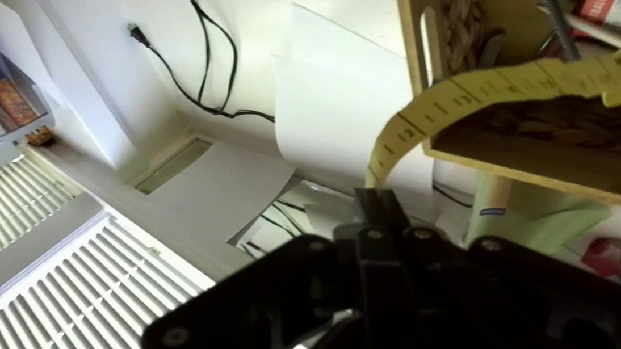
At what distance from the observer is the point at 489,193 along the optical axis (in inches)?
15.79

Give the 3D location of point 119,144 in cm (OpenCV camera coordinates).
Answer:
(-42.4, -6.7, 91.1)

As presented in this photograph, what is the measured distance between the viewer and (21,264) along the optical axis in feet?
2.699

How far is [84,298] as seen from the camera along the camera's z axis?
727mm

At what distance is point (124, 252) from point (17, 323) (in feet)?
0.681

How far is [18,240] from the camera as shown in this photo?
2.906ft

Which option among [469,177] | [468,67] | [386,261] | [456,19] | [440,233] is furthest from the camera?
[469,177]

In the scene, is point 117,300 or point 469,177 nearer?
point 469,177

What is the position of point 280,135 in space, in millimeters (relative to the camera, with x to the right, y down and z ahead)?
(-52, -68, 716)

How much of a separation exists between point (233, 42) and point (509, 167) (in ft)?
1.639

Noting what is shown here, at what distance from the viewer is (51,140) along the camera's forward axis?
1.213 metres

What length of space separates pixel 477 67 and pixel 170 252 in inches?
21.72

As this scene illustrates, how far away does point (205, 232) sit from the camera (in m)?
0.760

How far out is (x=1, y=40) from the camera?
0.842 metres

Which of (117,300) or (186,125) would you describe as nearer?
(117,300)

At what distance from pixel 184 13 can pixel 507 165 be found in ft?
1.995

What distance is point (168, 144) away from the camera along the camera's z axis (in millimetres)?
1021

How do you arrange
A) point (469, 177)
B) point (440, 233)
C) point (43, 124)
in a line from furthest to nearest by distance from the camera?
point (43, 124) → point (469, 177) → point (440, 233)

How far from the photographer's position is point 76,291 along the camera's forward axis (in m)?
0.744

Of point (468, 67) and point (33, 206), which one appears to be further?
point (33, 206)

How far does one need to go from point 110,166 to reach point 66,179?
0.211 m

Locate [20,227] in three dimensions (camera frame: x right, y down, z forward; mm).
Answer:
(-689, 125, 968)
